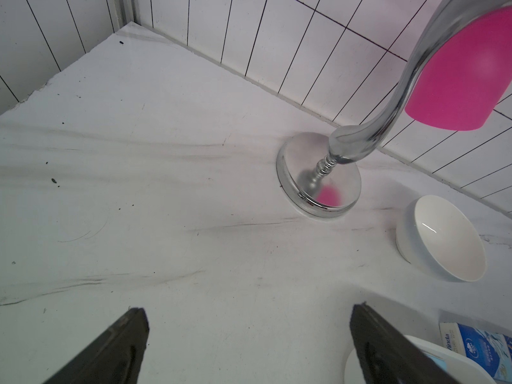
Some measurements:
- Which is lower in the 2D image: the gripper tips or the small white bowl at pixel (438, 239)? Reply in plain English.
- The gripper tips are lower in the 2D image.
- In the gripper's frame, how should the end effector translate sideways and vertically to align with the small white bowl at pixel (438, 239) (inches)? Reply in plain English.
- Go 12.7 inches right and 5.3 inches down.
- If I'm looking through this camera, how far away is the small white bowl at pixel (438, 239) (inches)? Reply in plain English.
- About 13.8 inches from the camera.
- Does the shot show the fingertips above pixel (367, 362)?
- Yes.
